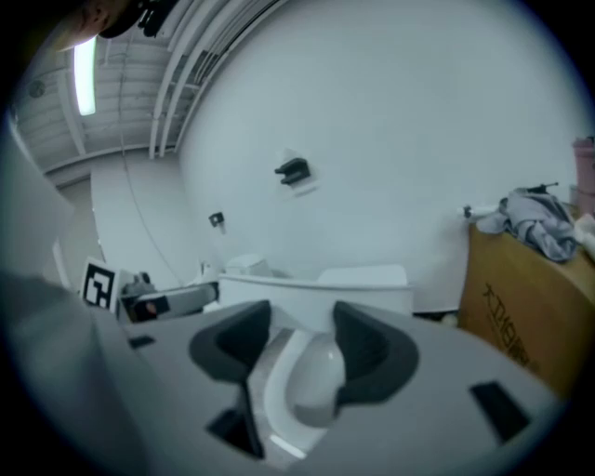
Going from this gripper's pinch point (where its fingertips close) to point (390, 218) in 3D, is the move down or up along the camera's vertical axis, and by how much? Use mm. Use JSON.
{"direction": "up", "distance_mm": 123}

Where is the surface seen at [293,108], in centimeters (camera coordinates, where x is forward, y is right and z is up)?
(66.5, -4.3, 74.4)

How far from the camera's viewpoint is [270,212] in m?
1.017

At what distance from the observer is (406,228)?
0.571m

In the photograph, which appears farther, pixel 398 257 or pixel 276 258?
pixel 276 258

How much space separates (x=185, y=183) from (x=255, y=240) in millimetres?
1969

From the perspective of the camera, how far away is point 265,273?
37.51 inches

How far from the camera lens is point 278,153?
0.727m

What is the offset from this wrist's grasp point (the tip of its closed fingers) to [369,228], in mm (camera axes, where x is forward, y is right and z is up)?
(567, 361, 80)

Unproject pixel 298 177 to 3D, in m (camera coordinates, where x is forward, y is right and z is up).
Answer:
(0.735, -0.009, 0.310)

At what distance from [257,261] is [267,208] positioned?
396 mm

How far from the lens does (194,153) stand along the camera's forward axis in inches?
58.23

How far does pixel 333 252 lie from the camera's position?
833 mm

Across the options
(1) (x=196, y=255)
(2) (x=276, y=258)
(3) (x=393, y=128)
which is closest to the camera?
(3) (x=393, y=128)

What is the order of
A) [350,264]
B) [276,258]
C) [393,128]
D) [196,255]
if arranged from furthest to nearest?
[196,255], [276,258], [350,264], [393,128]

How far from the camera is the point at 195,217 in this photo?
6.532 feet

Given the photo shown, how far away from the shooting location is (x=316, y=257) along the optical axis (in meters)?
0.913

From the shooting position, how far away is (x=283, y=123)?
28.78 inches

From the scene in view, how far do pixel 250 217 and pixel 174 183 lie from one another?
2.099 metres

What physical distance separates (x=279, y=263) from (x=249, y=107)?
1.275m

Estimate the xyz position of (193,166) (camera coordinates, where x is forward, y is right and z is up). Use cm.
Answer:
(157.9, -150.5, 94.1)

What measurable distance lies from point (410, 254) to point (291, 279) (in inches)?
34.13

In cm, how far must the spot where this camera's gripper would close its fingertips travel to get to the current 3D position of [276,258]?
106.6

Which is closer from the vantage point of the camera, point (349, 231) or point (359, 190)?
point (359, 190)

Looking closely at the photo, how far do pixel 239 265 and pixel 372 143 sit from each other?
1.074 m

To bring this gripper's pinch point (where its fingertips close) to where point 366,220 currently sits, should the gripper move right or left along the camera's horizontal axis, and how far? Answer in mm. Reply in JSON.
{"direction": "right", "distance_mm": 344}

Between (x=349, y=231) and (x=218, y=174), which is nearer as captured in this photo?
(x=349, y=231)
